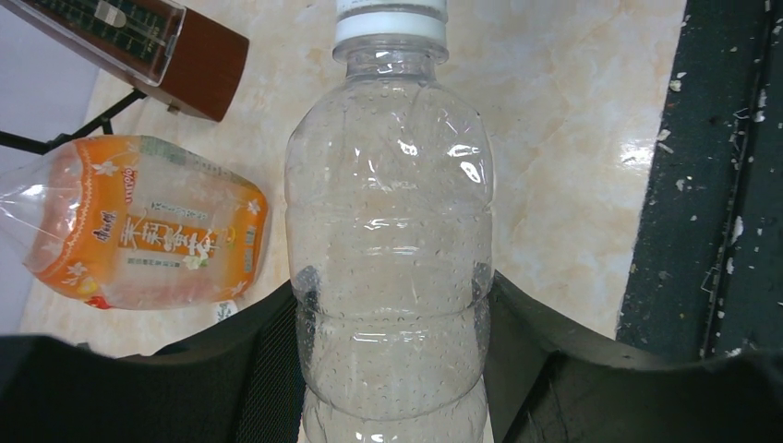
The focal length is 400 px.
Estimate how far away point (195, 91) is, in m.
0.38
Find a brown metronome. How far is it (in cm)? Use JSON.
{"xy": [167, 50], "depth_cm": 35.9}
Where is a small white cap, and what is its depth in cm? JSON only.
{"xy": [403, 22], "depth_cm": 9.7}
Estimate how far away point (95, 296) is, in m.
0.25
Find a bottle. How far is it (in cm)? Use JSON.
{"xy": [390, 179], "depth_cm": 9.1}
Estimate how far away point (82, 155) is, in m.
0.23
